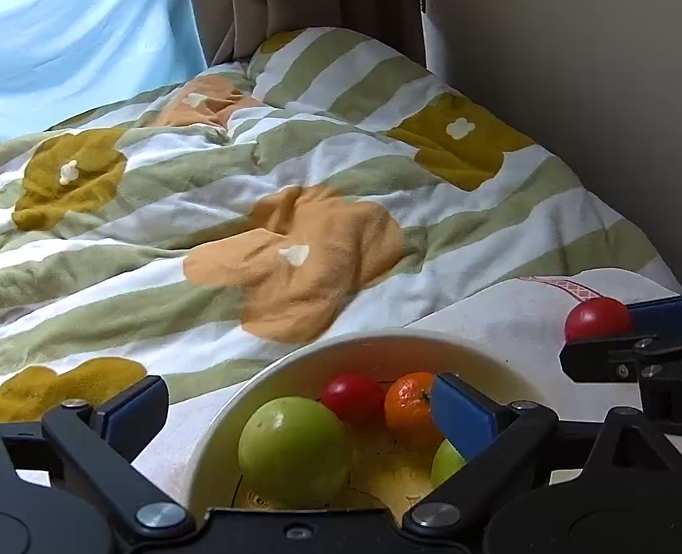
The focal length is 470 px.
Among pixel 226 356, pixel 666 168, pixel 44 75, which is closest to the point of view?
pixel 226 356

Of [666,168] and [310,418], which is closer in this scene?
[310,418]

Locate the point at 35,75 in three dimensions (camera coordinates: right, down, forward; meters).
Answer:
(-0.853, -0.579, 1.024)

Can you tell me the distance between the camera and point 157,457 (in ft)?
0.800

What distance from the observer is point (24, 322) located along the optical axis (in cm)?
55.7

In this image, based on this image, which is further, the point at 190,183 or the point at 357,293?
the point at 190,183

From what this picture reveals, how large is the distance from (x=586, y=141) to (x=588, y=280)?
0.664 meters

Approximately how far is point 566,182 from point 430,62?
80.7 centimetres

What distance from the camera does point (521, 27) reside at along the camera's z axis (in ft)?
2.805

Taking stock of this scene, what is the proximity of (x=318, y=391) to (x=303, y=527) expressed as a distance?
0.190m

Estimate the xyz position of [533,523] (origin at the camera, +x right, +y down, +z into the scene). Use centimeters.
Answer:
(2.9, 3.6, 5.8)

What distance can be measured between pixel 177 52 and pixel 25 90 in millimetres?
465

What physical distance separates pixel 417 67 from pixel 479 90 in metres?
0.297

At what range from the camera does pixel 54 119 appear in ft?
3.654

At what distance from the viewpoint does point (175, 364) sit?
49.3 cm

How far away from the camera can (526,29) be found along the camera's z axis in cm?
84.5

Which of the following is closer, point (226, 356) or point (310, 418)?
point (310, 418)

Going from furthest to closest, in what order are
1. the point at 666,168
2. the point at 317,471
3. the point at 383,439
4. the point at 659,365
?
the point at 666,168
the point at 383,439
the point at 317,471
the point at 659,365

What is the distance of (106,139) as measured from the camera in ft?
2.419

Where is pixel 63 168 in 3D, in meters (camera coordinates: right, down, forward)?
(-0.504, -0.201, 0.728)

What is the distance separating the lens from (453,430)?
0.413ft

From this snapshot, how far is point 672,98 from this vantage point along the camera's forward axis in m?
0.594

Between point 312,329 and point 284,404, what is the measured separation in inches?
12.73
